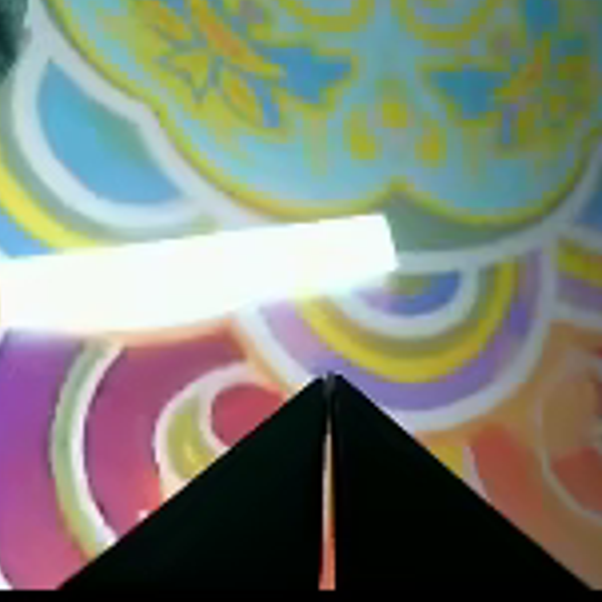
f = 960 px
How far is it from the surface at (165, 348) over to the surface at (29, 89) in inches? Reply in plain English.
My estimate is 4.8 inches.
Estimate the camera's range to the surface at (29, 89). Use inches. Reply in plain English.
Estimated at 15.6 inches.
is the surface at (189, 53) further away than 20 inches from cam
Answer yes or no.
No
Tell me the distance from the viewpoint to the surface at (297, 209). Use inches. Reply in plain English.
Roughly 17.2 inches from the viewpoint.
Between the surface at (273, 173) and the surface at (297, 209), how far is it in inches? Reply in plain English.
They're about 0.8 inches apart.
